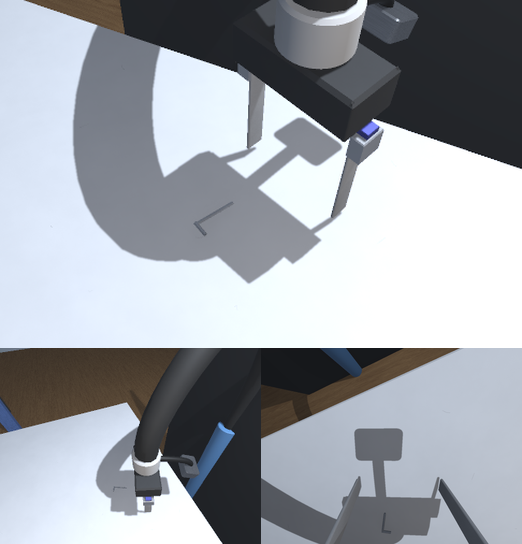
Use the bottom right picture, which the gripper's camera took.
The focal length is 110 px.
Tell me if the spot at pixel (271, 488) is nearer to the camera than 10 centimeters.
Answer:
no
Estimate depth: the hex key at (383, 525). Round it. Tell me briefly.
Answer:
The depth of the hex key at (383, 525) is 0.18 meters.
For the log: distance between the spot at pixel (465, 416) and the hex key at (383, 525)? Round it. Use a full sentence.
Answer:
A straight line from the spot at pixel (465, 416) to the hex key at (383, 525) would be 0.20 meters long.
